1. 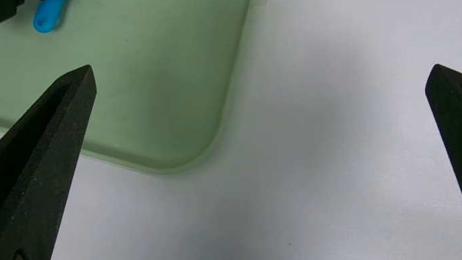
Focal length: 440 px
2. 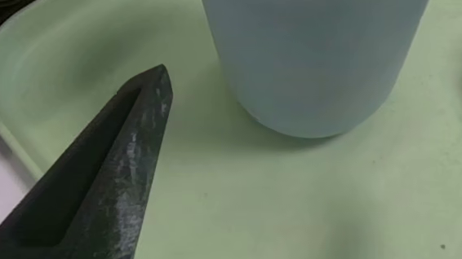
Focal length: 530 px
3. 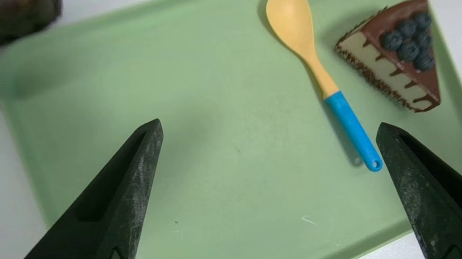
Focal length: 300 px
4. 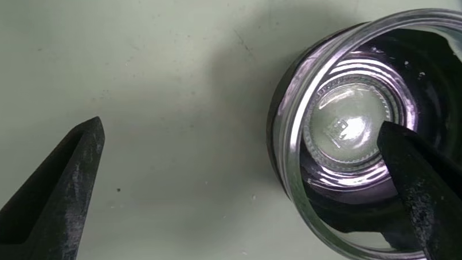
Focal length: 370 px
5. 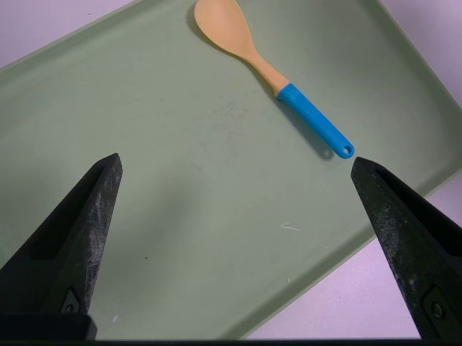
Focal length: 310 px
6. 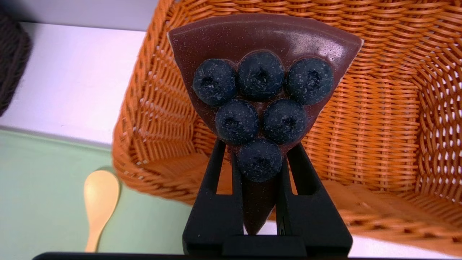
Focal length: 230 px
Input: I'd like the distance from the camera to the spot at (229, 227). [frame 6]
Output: About 2.7 inches from the camera.
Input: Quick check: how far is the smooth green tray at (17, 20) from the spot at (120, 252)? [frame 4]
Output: It comes to 4.1 inches.
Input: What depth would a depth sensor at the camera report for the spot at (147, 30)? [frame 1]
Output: It's roughly 10.4 inches from the lens.
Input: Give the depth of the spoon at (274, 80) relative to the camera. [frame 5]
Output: 10.2 inches from the camera.
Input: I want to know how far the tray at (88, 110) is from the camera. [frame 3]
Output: Estimated at 10.0 inches.
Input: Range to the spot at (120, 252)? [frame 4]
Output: It's 6.3 inches away.
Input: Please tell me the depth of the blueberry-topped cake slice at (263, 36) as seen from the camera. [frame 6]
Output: It's about 3.0 inches away.
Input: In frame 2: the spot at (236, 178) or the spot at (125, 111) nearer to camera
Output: The spot at (125, 111).
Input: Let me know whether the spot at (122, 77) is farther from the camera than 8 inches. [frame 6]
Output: Yes
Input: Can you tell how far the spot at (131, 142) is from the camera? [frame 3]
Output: Depth: 4.1 inches.
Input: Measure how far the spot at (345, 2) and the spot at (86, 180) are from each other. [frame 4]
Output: Straight line: 4.6 inches.
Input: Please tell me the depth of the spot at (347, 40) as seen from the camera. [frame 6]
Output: It's 3.0 inches away.
